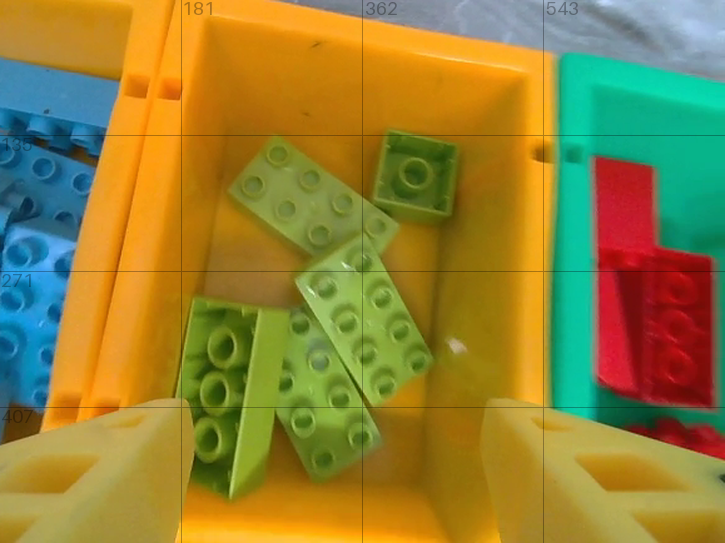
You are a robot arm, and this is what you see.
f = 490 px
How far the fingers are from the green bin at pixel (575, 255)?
91mm
